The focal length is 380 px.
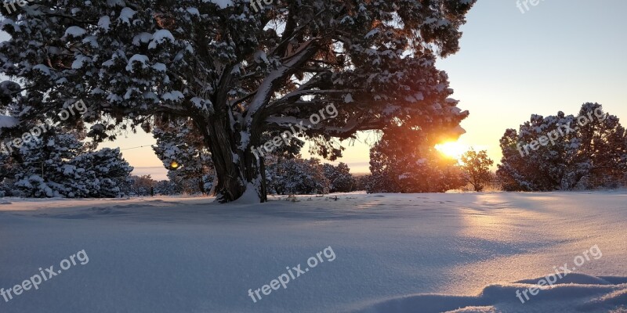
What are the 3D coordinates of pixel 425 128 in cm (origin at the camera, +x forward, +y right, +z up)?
(1102, 325, 80)

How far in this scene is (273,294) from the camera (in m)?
2.63

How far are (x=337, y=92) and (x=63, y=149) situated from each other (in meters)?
31.2

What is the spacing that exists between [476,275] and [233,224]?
3514 mm

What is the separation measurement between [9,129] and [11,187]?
3055 cm

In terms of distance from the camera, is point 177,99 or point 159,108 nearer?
point 177,99

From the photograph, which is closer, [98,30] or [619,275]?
[619,275]

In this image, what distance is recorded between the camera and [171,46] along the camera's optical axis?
708cm

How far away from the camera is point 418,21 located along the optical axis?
955 centimetres

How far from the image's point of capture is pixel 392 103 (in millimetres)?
10195

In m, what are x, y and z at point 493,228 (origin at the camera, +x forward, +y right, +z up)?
(4.76, 2.24, -0.89)

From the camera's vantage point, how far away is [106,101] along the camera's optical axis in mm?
8672

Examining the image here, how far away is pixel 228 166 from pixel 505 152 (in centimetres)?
3490

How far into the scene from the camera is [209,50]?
8617 mm

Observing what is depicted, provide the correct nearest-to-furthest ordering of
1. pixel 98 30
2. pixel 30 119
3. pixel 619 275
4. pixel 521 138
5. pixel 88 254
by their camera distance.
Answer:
pixel 619 275
pixel 88 254
pixel 98 30
pixel 30 119
pixel 521 138

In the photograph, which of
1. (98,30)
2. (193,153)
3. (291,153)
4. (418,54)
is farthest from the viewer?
(193,153)

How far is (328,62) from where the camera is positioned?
40.0 feet

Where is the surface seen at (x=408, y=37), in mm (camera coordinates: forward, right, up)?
(11438, 2852, 3580)

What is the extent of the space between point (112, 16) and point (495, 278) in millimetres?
7642

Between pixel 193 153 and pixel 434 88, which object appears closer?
pixel 434 88

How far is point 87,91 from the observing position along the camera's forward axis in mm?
8531

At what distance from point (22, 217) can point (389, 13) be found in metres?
8.00

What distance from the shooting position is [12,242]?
3619 millimetres
